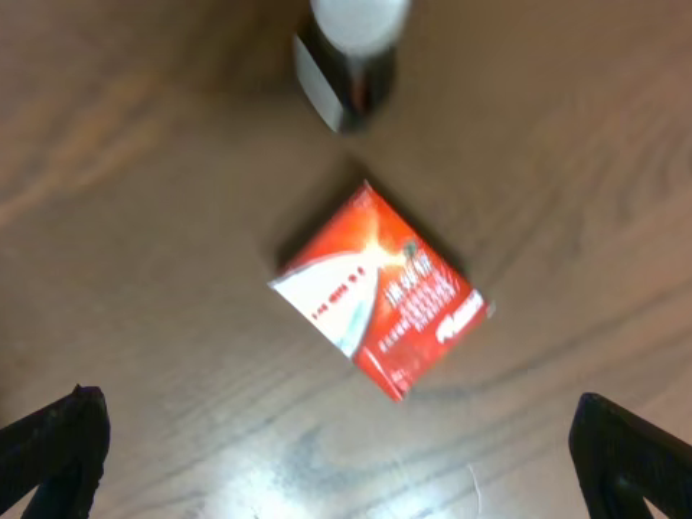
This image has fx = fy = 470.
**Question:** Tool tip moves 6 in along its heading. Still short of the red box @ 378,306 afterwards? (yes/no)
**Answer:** No

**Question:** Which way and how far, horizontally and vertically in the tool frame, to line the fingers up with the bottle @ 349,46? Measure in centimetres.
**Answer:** Right by 0.3 cm and up by 7.0 cm

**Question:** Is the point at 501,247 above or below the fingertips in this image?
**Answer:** Above

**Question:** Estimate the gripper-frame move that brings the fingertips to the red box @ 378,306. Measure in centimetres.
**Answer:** Right by 1.8 cm, down by 4.5 cm and forward by 12.5 cm

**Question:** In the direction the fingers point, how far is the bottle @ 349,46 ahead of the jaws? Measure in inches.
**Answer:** 4.0 in

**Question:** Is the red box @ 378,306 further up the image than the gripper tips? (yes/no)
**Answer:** Yes

